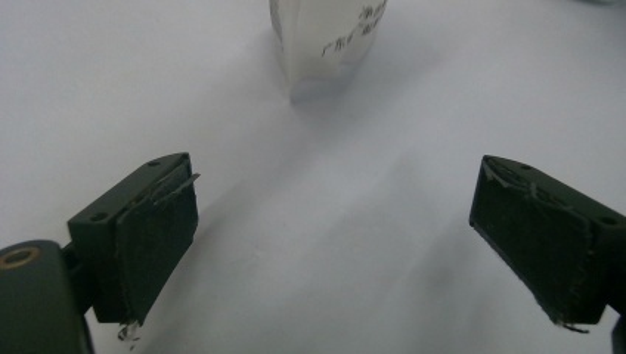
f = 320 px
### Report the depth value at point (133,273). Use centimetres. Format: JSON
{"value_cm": 6.5}

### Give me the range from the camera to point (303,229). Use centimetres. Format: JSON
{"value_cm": 11.1}

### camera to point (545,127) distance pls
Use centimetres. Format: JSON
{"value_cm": 14.4}

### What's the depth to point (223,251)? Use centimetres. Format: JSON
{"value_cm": 10.4}

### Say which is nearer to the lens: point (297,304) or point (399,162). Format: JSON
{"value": "point (297,304)"}

